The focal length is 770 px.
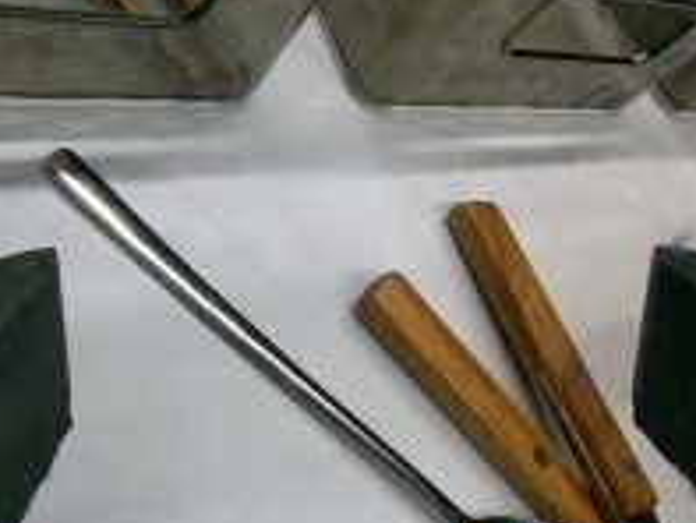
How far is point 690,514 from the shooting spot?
239 mm

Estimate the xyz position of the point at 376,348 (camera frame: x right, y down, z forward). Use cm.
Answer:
(0.7, 2.3, 20.6)

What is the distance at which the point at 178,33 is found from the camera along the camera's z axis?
0.18 metres

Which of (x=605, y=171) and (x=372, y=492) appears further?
(x=605, y=171)

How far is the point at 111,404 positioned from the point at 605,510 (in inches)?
5.00

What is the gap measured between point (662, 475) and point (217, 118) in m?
0.17

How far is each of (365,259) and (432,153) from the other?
0.06m

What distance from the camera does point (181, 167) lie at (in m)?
0.20

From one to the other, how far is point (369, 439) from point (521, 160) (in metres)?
0.14

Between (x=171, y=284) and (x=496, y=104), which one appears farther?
(x=496, y=104)

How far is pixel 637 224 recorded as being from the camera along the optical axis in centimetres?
30.1

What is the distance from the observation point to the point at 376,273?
21.8cm

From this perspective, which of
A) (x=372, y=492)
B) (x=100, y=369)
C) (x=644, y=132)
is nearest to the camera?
(x=100, y=369)

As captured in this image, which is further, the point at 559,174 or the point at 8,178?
the point at 559,174

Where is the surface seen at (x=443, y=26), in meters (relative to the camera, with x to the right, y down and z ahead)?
(0.027, -0.068, 0.223)

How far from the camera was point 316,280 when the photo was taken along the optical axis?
205 mm

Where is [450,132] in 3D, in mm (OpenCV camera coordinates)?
(35, -45, 267)

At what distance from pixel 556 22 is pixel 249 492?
7.73 inches

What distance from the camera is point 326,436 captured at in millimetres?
184

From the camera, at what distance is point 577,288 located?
0.26 meters

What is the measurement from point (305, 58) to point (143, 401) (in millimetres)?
130

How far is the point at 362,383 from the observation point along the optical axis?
0.20 meters

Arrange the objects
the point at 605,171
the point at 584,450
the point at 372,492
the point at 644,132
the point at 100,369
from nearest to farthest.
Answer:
the point at 100,369 → the point at 372,492 → the point at 584,450 → the point at 605,171 → the point at 644,132
